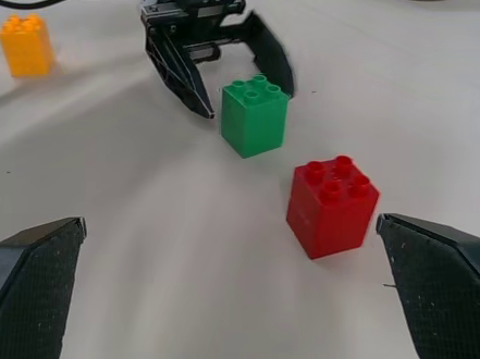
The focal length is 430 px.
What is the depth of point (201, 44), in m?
0.332
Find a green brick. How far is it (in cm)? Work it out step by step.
Position in the image: (255, 103)
Edge pixels: (251, 154), (257, 75)
Span in pixels = sqrt((257 - 251)^2 + (154 - 75)^2) = 79 px
Real span: about 5.1 cm
Depth = focal length * real span / span in pixels = 430 * 5.1 / 79 = 27.8 cm
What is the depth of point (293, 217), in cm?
23.2
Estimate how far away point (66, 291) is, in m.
0.091
